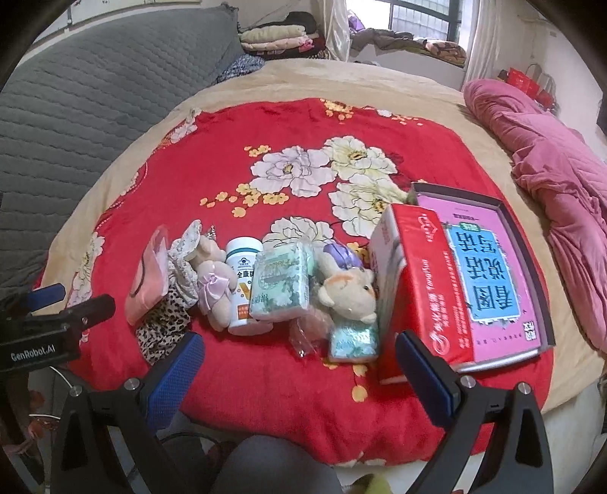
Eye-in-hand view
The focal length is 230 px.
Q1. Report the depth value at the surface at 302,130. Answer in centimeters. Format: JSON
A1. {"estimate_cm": 49}

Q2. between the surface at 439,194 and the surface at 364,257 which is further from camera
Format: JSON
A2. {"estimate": "surface at 439,194"}

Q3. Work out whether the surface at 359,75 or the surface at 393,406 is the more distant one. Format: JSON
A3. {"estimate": "surface at 359,75"}

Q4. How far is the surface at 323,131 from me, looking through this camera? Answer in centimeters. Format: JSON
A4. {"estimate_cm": 48}

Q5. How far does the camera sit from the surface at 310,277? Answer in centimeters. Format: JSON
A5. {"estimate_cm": 25}

